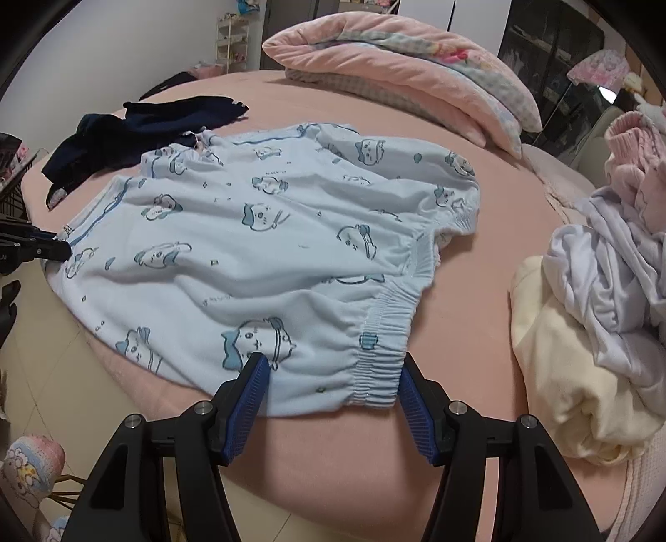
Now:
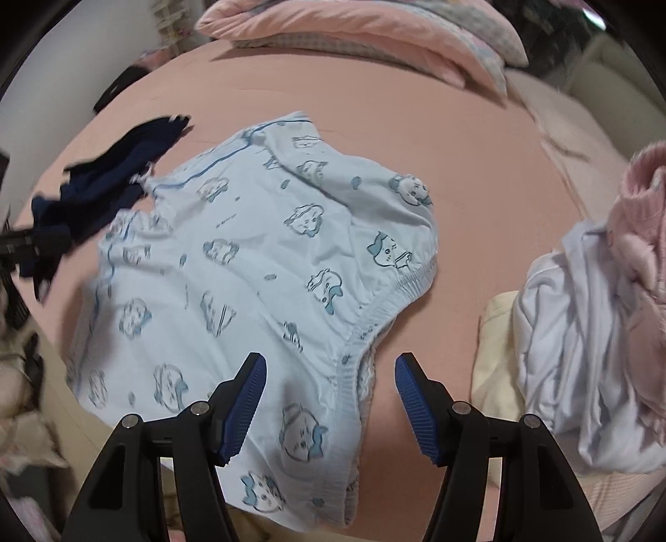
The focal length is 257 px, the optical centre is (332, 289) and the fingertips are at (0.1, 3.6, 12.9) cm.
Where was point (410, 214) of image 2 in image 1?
[462, 180]
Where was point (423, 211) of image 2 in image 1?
[472, 179]
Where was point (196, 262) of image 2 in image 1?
[243, 188]
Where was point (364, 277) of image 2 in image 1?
[421, 213]
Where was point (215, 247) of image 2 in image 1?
[264, 182]
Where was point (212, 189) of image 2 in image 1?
[265, 152]
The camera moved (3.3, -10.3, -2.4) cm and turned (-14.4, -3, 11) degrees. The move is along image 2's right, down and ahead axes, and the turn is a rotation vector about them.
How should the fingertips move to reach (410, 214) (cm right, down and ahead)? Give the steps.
In image 1: (462, 180)
Lens distortion: too large to triangulate
Depth by eye ≈ 19.4 cm
Right of the camera ≈ 6.3 cm
Down from the camera ≈ -6.1 cm
Offset = (right, down, depth) - fingertips = (6.3, -6.1, 19.4) - (0.1, 3.6, 12.9) = (6.2, -9.7, 6.5) cm
Between the fingers? no
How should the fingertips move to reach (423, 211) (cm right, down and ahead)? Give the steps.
In image 1: (472, 179)
Lens distortion: too large to triangulate
Depth by eye ≈ 19.2 cm
Right of the camera ≈ 7.3 cm
Down from the camera ≈ -6.3 cm
Offset = (right, down, depth) - fingertips = (7.3, -6.3, 19.2) - (0.1, 3.6, 12.9) = (7.2, -9.9, 6.3) cm
Between the fingers? no
